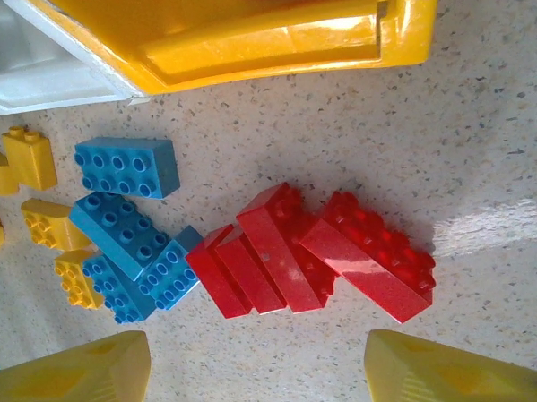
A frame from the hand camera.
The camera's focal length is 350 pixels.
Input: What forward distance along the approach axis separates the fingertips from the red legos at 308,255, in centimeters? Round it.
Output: about 8 cm
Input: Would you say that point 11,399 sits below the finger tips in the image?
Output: yes
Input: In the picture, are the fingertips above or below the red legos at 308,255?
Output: below
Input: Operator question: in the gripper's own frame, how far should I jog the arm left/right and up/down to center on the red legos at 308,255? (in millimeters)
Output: right 27 mm, down 24 mm
